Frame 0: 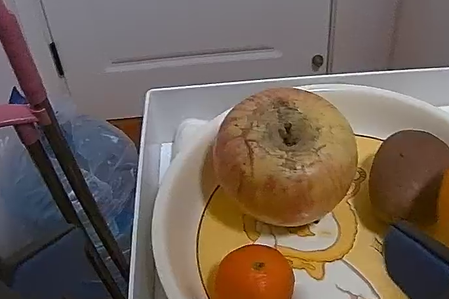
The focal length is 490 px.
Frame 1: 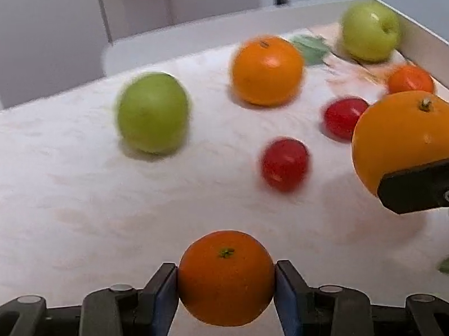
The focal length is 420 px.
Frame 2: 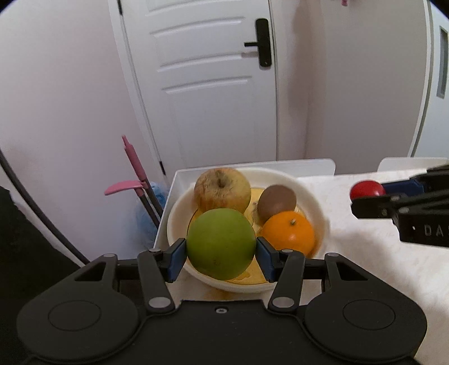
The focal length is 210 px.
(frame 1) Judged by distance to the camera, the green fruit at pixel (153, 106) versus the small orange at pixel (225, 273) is farther.
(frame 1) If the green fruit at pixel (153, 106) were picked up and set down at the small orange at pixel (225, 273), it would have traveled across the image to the right.
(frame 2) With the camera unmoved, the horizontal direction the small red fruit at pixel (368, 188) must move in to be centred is left.
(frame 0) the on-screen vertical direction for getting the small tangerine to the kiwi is up
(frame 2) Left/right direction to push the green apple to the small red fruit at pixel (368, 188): right.
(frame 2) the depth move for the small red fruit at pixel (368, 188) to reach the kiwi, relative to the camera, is farther
